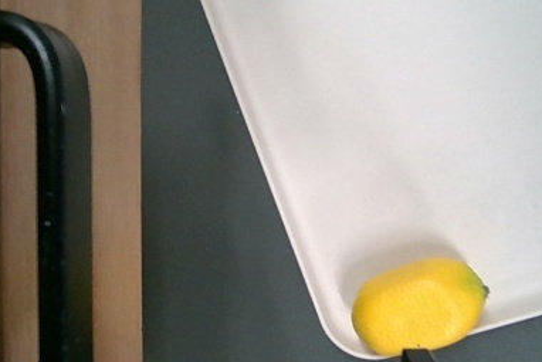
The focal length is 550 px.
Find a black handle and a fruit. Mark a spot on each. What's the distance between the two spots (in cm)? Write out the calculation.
Black handle: at (58, 71), depth ≈ 11.8 cm
Fruit: at (424, 304), depth ≈ 32.0 cm
Gap across the image ≈ 17.0 cm
Depth gap = 32.0 - 11.8 = 20.2 cm
Total distance = sqrt(gap across the image^2 + depth gap^2) = sqrt(17.0^2 + 20.2^2) = 26.4 cm
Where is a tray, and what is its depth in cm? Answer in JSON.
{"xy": [468, 64], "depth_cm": 34.7}
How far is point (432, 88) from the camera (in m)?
0.353
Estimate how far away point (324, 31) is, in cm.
36.8
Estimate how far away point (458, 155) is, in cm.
35.2
